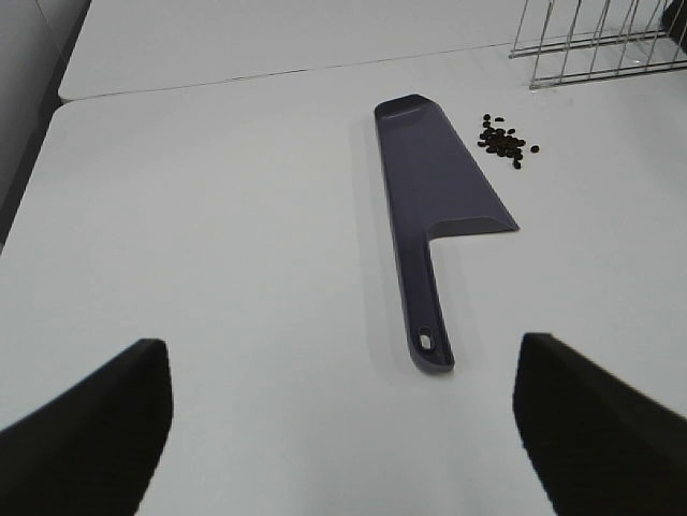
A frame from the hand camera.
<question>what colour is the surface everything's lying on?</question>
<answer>white</answer>
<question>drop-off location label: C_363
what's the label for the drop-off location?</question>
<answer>C_363</answer>
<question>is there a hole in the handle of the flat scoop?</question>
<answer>yes, near the end</answer>
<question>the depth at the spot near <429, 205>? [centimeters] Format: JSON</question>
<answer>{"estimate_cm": 50.4}</answer>
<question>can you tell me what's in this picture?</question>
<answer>a dark dustpan-like scoop lies on a white surface near a small pile of dark bits, with part of a wire rack at the top right and two dark gripper fingers at the bottom.</answer>
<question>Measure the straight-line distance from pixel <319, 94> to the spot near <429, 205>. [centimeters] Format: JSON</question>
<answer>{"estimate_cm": 22.9}</answer>
